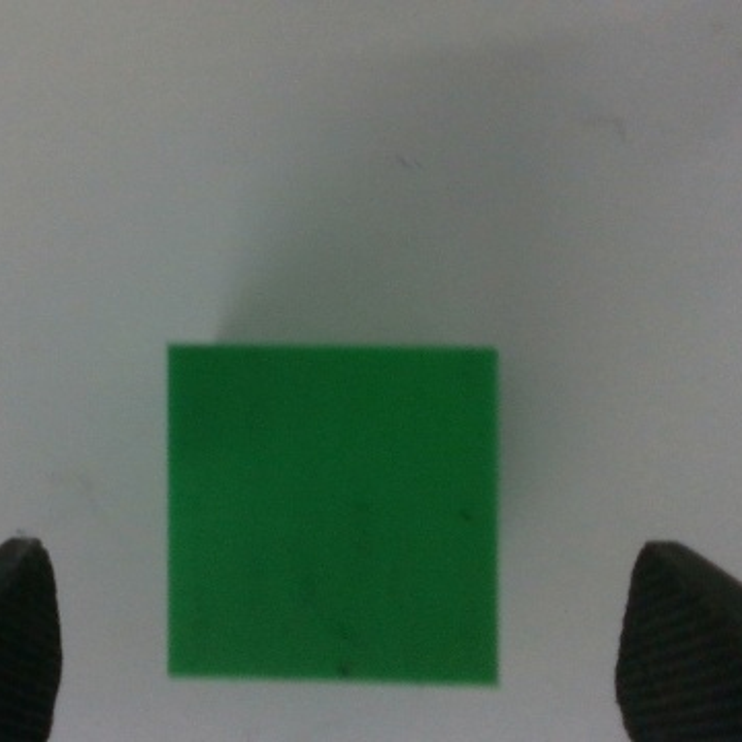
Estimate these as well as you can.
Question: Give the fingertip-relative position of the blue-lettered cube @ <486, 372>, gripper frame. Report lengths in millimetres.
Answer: not visible

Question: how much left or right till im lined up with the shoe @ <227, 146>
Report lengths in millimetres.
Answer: shoe not visible

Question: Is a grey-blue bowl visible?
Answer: no

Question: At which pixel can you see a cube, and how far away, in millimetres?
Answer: <330, 512>, 133 millimeters

